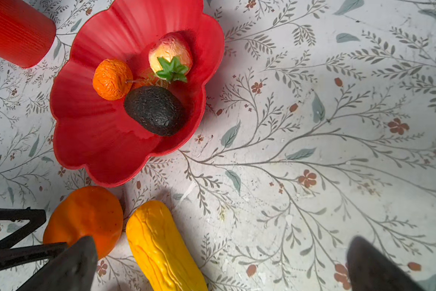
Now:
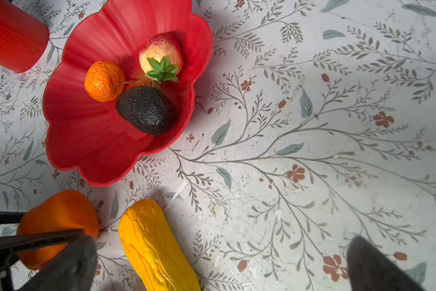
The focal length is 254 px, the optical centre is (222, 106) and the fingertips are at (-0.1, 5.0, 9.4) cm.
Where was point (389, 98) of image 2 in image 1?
[405, 105]
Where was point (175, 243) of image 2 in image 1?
[183, 246]
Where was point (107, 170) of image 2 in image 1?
[114, 169]
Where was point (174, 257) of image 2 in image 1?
[183, 261]
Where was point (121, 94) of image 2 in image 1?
[129, 93]
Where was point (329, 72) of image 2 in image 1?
[342, 76]
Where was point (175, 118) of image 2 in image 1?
[185, 119]
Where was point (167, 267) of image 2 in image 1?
[176, 270]
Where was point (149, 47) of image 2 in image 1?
[159, 46]
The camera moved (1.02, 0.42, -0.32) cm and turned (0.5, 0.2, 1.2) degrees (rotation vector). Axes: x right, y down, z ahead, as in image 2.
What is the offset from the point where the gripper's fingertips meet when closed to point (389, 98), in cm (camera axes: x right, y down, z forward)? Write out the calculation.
Match in image 1: (405, 105)
Lens distortion: small, but non-square pixels can throw off triangulation
Estimated depth ≈ 23.3 cm
Right of the camera ≈ 15.4 cm
Down from the camera ≈ -0.6 cm
From the fingertips = (right, down, depth) - fingertips = (15.4, -0.6, 23.3) - (-0.1, 5.0, 9.4) = (15.5, -5.6, 13.9) cm
Would the fingertips close on that exact spot? no
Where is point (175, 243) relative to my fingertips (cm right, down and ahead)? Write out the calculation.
Match in image 1: (183, 246)
Lens distortion: small
With the camera's turn undone = (183, 246) rotated by (-0.5, -0.2, -1.2) degrees = (185, 250)
Shift in x = 185 - 175 = 10 px
Pixels from centre = 185 - 222 = -37 px
Depth = (focal length * move right - pixels from centre * move ahead) / shift = (254 * 1.02 - (-37) * (-0.32)) / 10 = (259.08 - 11.84) / 10 = 247.24 / 10 = 24.7 cm
Right of the camera ≈ -4.6 cm
Down from the camera ≈ 12.5 cm
From the fingertips = (right, down, depth) - fingertips = (-4.6, 12.5, 24.7) - (-0.1, 5.0, 9.4) = (-4.5, 7.5, 15.3) cm
Would the fingertips close on that exact spot? no
